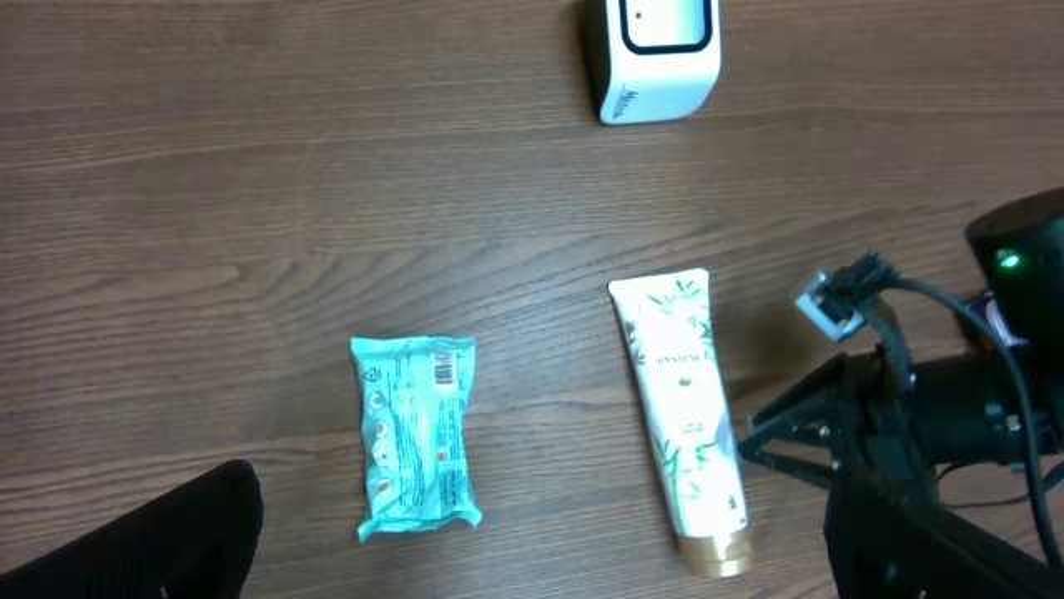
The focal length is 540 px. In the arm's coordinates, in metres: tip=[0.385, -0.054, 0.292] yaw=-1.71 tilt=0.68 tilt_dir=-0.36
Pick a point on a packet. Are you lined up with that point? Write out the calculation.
Packet: at (416, 436)
Where the gripper would land, going straight down: (457, 435)
Offset right in the image ~ -0.027 m
Offset up in the image ~ -0.001 m
Image right, in the arm's axes = (cos(yaw), sin(yaw)) = (cos(-1.71), sin(-1.71)) = (-0.139, -0.990)
Image up, in the arm's axes = (-sin(yaw), cos(yaw)) = (0.990, -0.139)
Move = offset right * image right + offset up * image up = -0.027 * (-0.139, -0.990) + (-0.001) * (0.990, -0.139) = (0.003, 0.027) m
Goal = tip + move = (0.385, -0.054) + (0.003, 0.027) = (0.388, -0.027) m
Distance to move = sqrt(0.003**2 + 0.027**2) = 0.027 m
Lined up (within 0.02 m)? 0.027 >= 0.02, so no
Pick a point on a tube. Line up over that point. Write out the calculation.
Tube: at (682, 415)
Where the gripper would land, going straight down: (457, 435)
Offset right in the image ~ 0.158 m
Offset up in the image ~ 0.015 m
Image right, in the arm's axes = (cos(yaw), sin(yaw)) = (cos(-1.71), sin(-1.71)) = (-0.139, -0.990)
Image up, in the arm's axes = (-sin(yaw), cos(yaw)) = (0.990, -0.139)
Move = offset right * image right + offset up * image up = 0.158 * (-0.139, -0.990) + 0.015 * (0.990, -0.139) = (-0.007, -0.159) m
Goal = tip + move = (0.385, -0.054) + (-0.007, -0.159) = (0.378, -0.213) m
Distance to move = sqrt((-0.007)**2 + (-0.159)**2) = 0.159 m
Lined up already (within 0.02 m)? 0.159 >= 0.02, so no
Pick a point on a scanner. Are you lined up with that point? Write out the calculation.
Scanner: at (655, 49)
Where the gripper would land, going straight down: (457, 435)
Offset right in the image ~ 0.128 m
Offset up in the image ~ 0.275 m
Image right, in the arm's axes = (cos(yaw), sin(yaw)) = (cos(-1.71), sin(-1.71)) = (-0.139, -0.990)
Image up, in the arm's axes = (-sin(yaw), cos(yaw)) = (0.990, -0.139)
Move = offset right * image right + offset up * image up = 0.128 * (-0.139, -0.990) + 0.275 * (0.990, -0.139) = (0.254, -0.165) m
Goal = tip + move = (0.385, -0.054) + (0.254, -0.165) = (0.639, -0.219) m
Distance to move = sqrt(0.254**2 + (-0.165)**2) = 0.303 m
Lined up (within 0.02 m)? 0.303 >= 0.02, so no
